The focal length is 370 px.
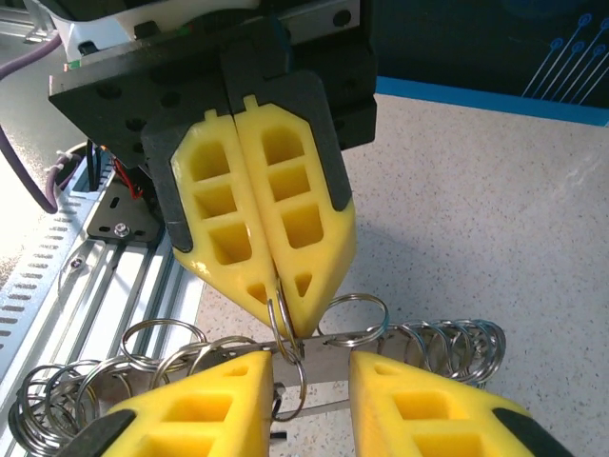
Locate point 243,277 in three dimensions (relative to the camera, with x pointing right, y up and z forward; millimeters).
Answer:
(-17, -12, 101)

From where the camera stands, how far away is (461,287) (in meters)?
0.39

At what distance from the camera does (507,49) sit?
1.996ft

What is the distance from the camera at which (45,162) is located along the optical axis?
429 millimetres

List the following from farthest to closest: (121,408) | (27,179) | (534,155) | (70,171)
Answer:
1. (534,155)
2. (70,171)
3. (27,179)
4. (121,408)

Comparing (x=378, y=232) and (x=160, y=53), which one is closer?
(x=160, y=53)

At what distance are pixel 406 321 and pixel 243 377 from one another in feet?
1.02

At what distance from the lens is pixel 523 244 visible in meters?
0.44

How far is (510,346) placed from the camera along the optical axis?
35.8 cm

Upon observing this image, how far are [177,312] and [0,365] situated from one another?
136 millimetres

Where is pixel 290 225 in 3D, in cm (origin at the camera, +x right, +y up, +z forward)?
(-0.4, 0.2, 10.4)

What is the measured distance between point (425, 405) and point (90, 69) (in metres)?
0.12

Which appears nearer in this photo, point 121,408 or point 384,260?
point 121,408

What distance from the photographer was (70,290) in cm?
33.4

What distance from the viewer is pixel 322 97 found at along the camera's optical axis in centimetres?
10.5

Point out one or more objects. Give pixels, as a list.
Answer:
- keyring [447,347]
- flat silvery blade [333,354]

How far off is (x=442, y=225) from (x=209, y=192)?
15.29 inches

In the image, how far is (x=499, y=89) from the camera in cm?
66.6
